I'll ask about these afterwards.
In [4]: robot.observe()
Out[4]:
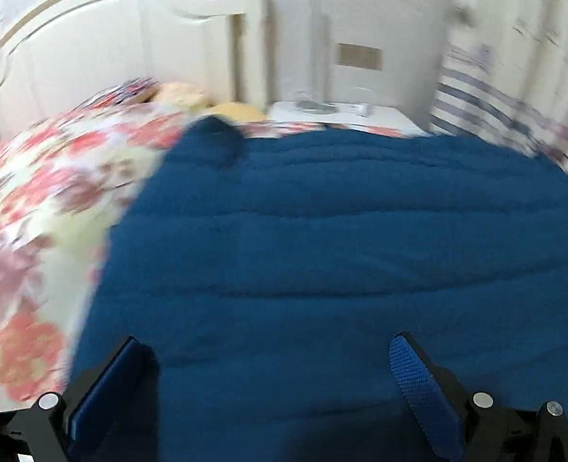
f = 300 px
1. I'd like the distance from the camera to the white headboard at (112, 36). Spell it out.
Eighty-four centimetres.
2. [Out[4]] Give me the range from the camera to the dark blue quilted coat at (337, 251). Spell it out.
Thirteen centimetres.
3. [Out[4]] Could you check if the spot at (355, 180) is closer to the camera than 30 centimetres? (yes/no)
Yes.
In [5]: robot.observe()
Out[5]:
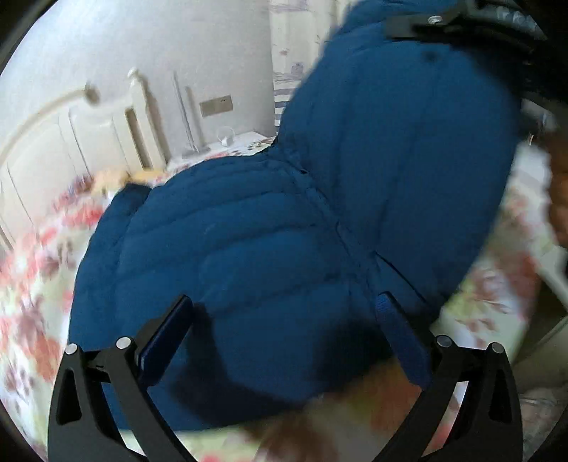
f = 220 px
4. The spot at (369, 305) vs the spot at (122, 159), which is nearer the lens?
The spot at (369, 305).
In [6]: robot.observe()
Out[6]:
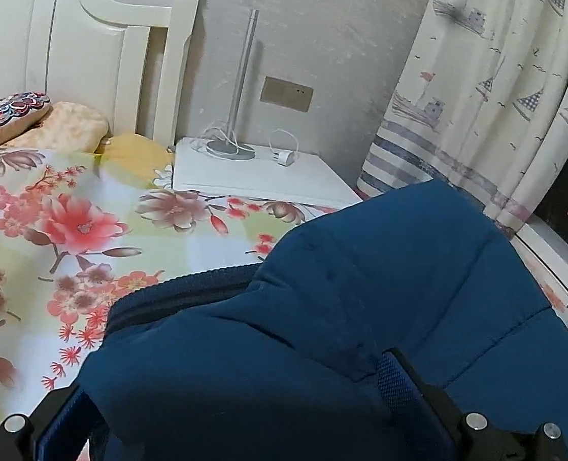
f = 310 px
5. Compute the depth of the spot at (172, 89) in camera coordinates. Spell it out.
Eighty-five centimetres.
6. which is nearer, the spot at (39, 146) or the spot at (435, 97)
The spot at (39, 146).
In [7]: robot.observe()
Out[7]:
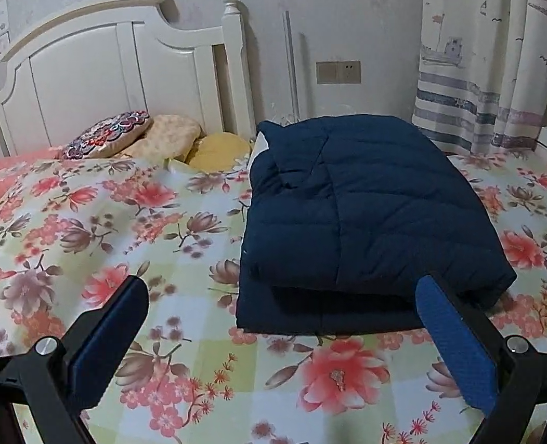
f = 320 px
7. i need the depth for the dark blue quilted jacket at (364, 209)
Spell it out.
Twenty-seven centimetres.
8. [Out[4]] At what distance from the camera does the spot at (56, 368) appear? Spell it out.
Thirteen centimetres.
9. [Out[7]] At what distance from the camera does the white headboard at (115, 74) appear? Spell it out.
One hundred fourteen centimetres.
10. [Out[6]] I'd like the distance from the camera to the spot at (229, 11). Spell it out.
Eighty-one centimetres.
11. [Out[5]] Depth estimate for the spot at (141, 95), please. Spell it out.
Seventy-three centimetres.
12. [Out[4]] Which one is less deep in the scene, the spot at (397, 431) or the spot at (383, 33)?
The spot at (397, 431).
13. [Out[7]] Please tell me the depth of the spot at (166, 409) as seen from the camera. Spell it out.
Twenty-four centimetres.
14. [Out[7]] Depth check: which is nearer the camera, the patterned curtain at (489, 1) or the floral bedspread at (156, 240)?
The floral bedspread.
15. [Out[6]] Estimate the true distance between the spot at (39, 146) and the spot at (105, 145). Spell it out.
Twenty-five centimetres.
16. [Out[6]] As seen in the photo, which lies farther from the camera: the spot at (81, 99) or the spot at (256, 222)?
The spot at (81, 99).
